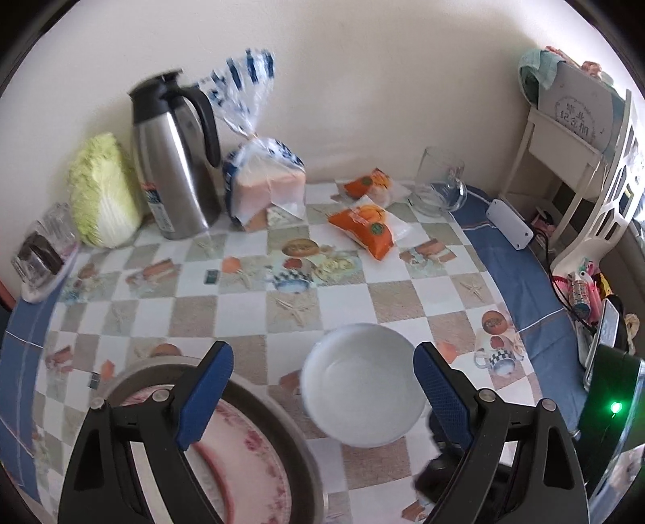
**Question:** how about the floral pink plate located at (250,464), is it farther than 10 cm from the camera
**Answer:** yep

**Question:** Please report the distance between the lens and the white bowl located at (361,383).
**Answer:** 22.3 cm

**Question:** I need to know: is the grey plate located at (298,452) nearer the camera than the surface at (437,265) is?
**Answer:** yep

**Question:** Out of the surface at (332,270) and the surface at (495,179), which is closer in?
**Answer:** the surface at (332,270)

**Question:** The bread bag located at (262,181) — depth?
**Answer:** 30.8 cm

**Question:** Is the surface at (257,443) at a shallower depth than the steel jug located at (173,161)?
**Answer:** yep

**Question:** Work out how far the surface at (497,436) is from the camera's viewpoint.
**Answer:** 4.7 cm

